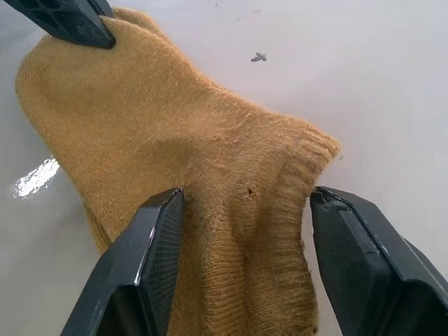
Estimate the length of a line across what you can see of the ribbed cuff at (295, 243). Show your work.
Actual size ~ 5.8 cm
Endpoints: (287, 315), (310, 128)
Apparent size = sqrt((310 - 287)**2 + (315 - 128)**2) = 188 px
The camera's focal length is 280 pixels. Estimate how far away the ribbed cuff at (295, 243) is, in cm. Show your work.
Depth = focal length * actual size / apparent size = 280 * 5.8 / 188 = 8.6 cm
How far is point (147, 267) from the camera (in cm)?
6.1
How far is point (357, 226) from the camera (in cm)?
6.8
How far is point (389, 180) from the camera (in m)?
0.116
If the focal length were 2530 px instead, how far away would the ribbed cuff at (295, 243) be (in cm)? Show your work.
Depth = focal length * actual size / apparent size = 2530 * 5.8 / 188 = 78.1 cm
